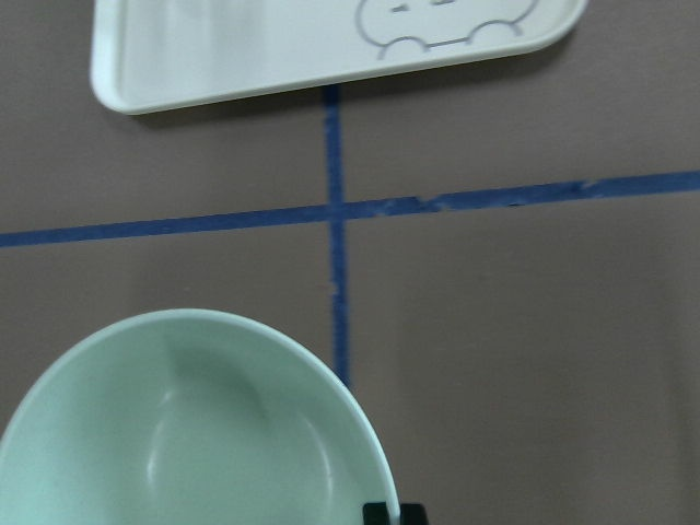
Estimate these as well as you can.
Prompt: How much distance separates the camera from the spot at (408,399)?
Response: I'd say 25.8 centimeters.

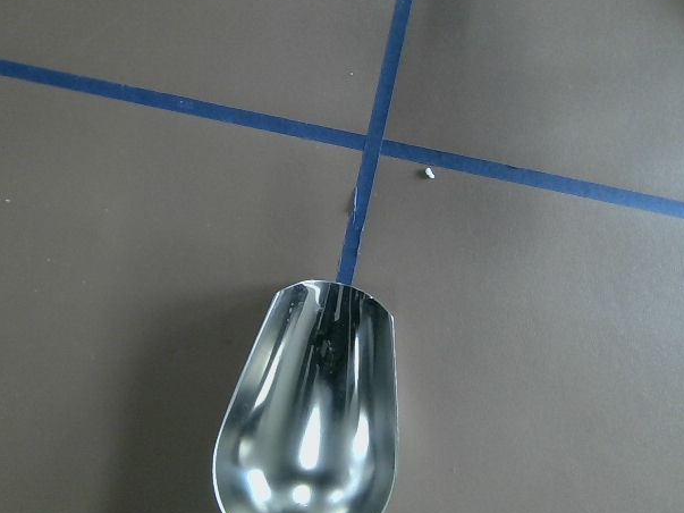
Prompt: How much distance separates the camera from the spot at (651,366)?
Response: I'd say 32.5 centimeters.

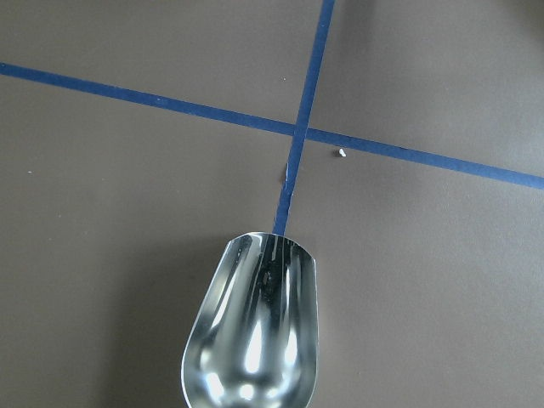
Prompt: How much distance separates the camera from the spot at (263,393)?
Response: I'd say 29.6 centimeters.

